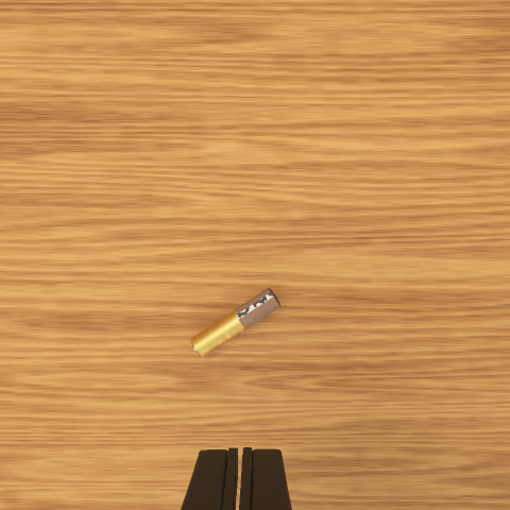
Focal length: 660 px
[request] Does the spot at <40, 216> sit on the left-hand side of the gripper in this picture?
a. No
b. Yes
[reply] b
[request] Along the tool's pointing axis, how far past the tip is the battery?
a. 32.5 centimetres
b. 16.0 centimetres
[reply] b
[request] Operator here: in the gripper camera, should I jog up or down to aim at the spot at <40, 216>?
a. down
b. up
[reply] b
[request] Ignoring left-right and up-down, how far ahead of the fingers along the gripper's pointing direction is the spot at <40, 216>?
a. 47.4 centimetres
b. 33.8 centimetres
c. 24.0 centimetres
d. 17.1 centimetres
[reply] d
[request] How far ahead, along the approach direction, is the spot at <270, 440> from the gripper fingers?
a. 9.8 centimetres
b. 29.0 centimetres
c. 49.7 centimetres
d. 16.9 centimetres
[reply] d
